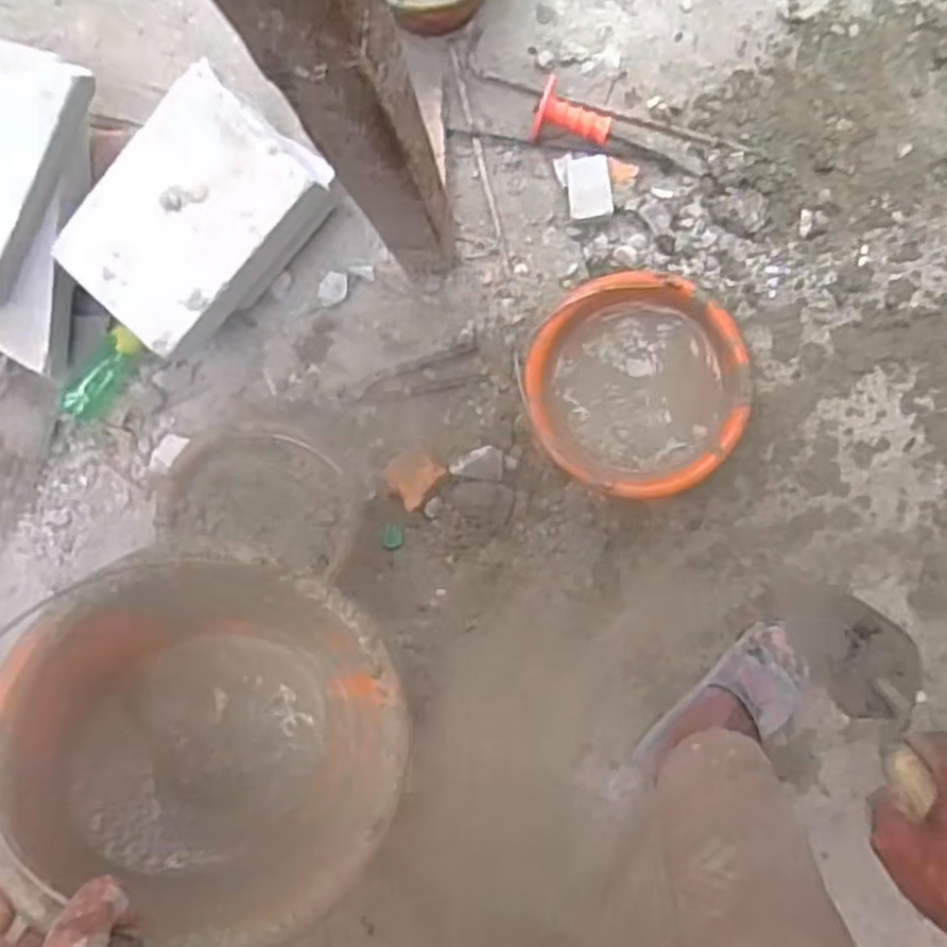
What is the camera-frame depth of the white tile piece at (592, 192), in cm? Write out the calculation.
Edges: (589, 155), (589, 220)
Physical size across the view ≈ 8.4 cm
Size in the image = 220 − 155 = 65 px
Focal length ≈ 820 px
Distance from the camera = focal length × physical size / size in the image = 820 × 8.4 / 65 = 106.0 cm
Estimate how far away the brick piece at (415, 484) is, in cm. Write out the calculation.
Edges: (444, 465), (406, 510)
Physical size across the view ≈ 8.1 cm
Size in the image = √((444 − 406)² + (510 − 465)²) = 59 px
Distance from the camera = focal length × physical size / size in the image = 820 × 8.1 / 59 = 112.6 cm
